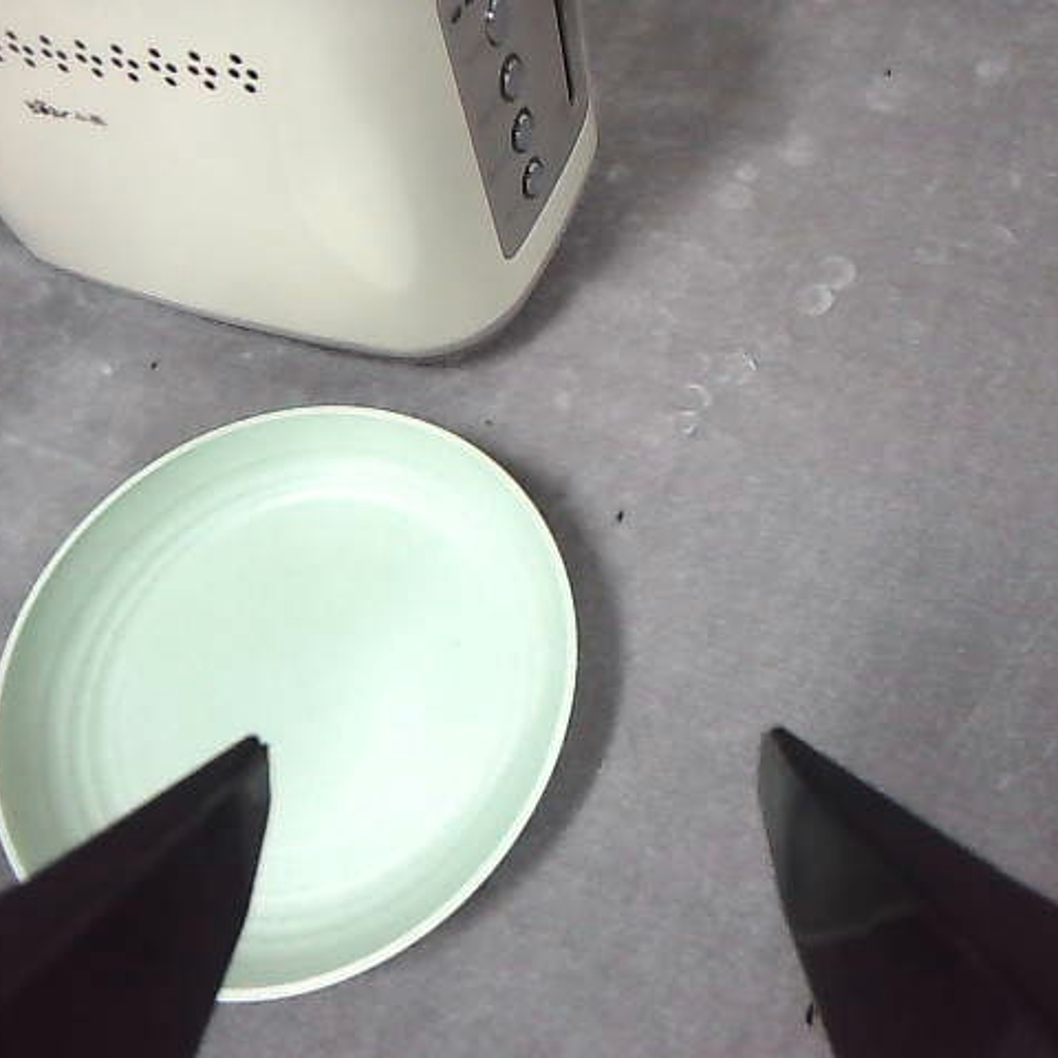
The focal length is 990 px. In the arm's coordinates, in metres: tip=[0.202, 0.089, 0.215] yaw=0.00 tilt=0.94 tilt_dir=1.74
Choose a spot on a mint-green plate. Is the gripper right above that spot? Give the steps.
Mint-green plate: pixel (327, 583)
Going straight down, the gripper lands at: (665, 979)
Error right in the picture ~ -0.110 m
Error up in the picture ~ 0.131 m
Picture right, in the arm's axes = (cos(yaw), sin(yaw)) = (cos(0.00), sin(0.00)) = (1.000, 0.000)
Picture up, in the arm's axes = (-sin(yaw), cos(yaw)) = (0.000, 1.000)
Move = error right * picture right + error up * picture up = -0.110 * (1.000, 0.000) + 0.131 * (0.000, 1.000) = (-0.110, 0.131) m
New position = tip + move = (0.202, 0.089) + (-0.110, 0.131) = (0.092, 0.220) m
Length of the move = sqrt((-0.110)**2 + 0.131**2) = 0.171 m
Lined up (within 0.02 m)? 0.171 >= 0.02, so no
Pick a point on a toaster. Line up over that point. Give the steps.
Toaster: pixel (322, 170)
Going straight down, the gripper lands at: (665, 979)
Error right in the picture ~ -0.076 m
Error up in the picture ~ 0.210 m
Picture right, in the arm's axes = (cos(yaw), sin(yaw)) = (cos(0.00), sin(0.00)) = (1.000, 0.000)
Picture up, in the arm's axes = (-sin(yaw), cos(yaw)) = (0.000, 1.000)
Move = error right * picture right + error up * picture up = -0.076 * (1.000, 0.000) + 0.210 * (0.000, 1.000) = (-0.076, 0.210) m
New position = tip + move = (0.202, 0.089) + (-0.076, 0.210) = (0.126, 0.299) m
Length of the move = sqrt((-0.076)**2 + 0.210**2) = 0.223 m
Lined up before moving (within 0.02 m)? 0.223 >= 0.02, so no
